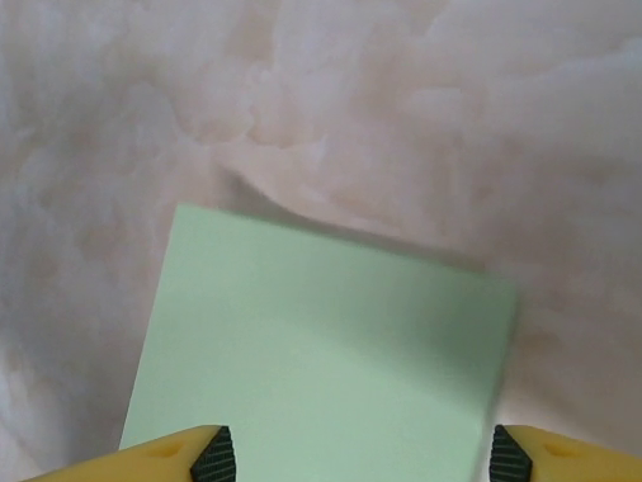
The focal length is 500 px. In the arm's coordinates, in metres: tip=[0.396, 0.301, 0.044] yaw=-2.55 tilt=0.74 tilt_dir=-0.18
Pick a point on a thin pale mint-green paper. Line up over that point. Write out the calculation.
Thin pale mint-green paper: at (348, 360)
Going straight down, the gripper lands at: (435, 413)
Gap right in the picture ≈ -0.024 m
Gap up in the picture ≈ 0.010 m
Picture right, in the arm's axes = (cos(yaw), sin(yaw)) = (cos(-2.55), sin(-2.55)) = (-0.830, -0.558)
Picture up, in the arm's axes = (-sin(yaw), cos(yaw)) = (0.558, -0.830)
Move = gap right × picture right + gap up × picture up = -0.024 × (-0.830, -0.558) + 0.010 × (0.558, -0.830) = (0.026, 0.005) m
Goal = tip + move = (0.396, 0.301) + (0.026, 0.005) = (0.422, 0.306) m
Distance to move = √(0.026² + 0.005²) = 0.026 m
Already lined up (within 0.02 m)? 0.026 ≥ 0.02, so no
